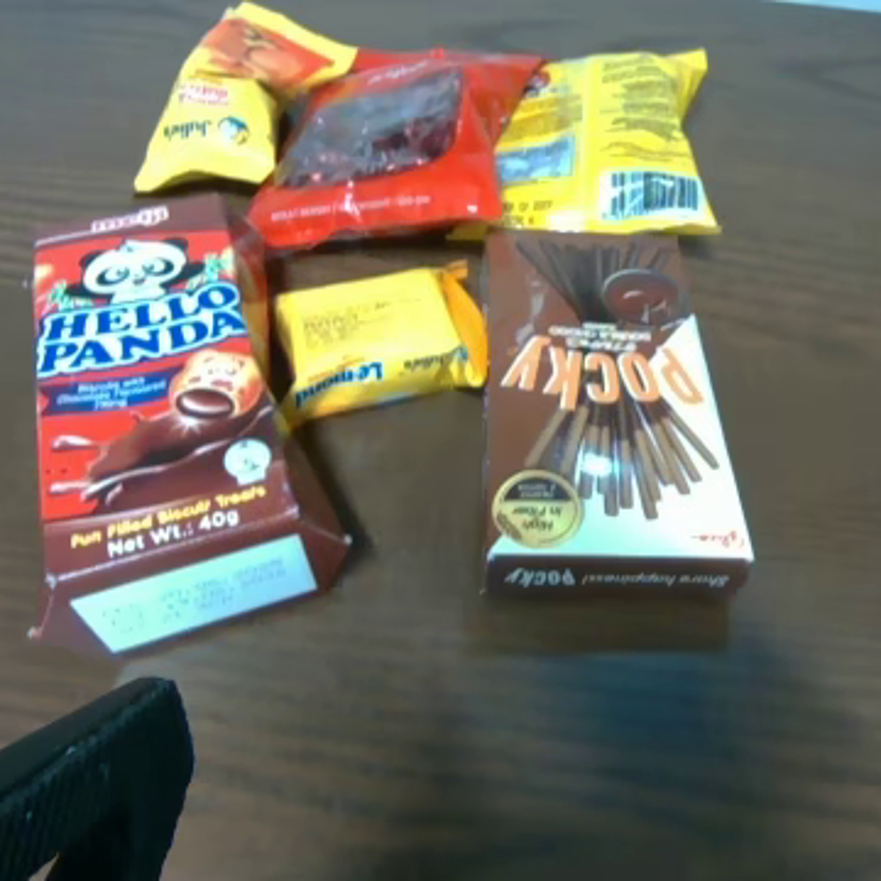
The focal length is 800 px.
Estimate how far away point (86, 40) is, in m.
0.424
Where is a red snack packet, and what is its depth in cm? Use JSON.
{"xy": [385, 170], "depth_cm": 30.9}
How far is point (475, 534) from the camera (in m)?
0.249
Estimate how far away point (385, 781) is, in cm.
20.1
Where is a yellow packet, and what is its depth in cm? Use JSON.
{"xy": [380, 334], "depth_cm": 26.6}
